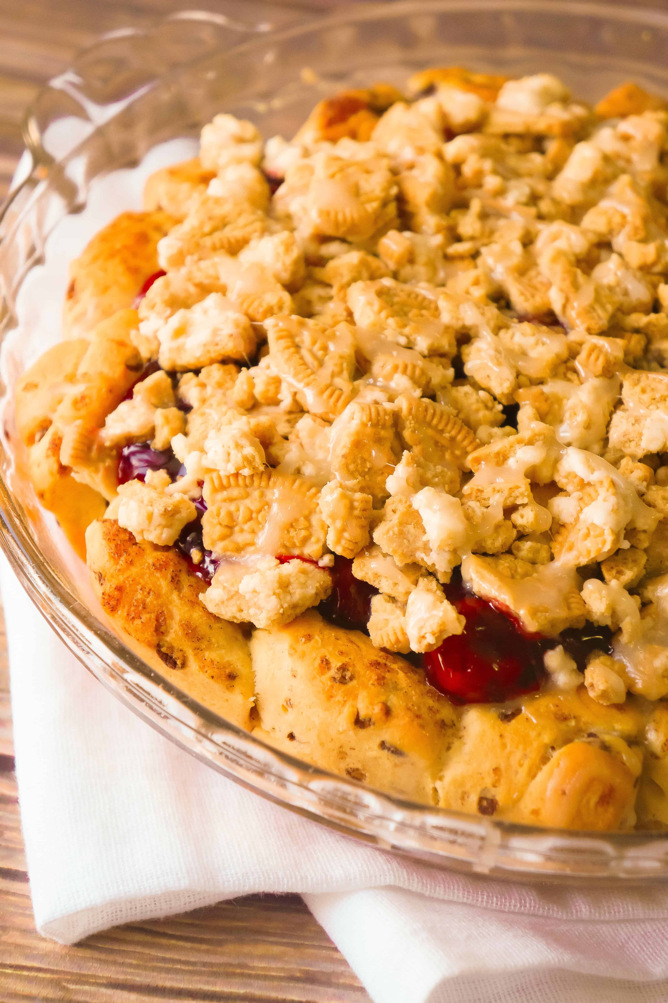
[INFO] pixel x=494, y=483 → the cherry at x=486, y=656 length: 0.037m
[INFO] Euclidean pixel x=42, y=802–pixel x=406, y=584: 0.093m
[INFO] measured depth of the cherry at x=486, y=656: 0.280m
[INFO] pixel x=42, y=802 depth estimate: 0.302m
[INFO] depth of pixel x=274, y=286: 0.325m
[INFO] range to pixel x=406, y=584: 0.285m
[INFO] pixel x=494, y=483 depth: 0.292m
